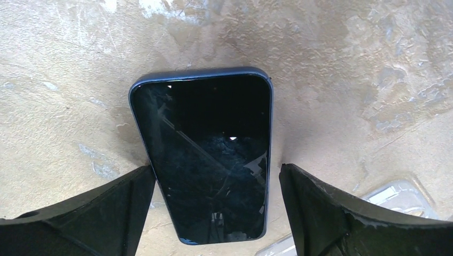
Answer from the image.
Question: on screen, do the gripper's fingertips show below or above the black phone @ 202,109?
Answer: below

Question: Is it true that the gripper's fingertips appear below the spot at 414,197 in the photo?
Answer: no

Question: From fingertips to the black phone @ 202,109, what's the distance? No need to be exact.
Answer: 5 cm

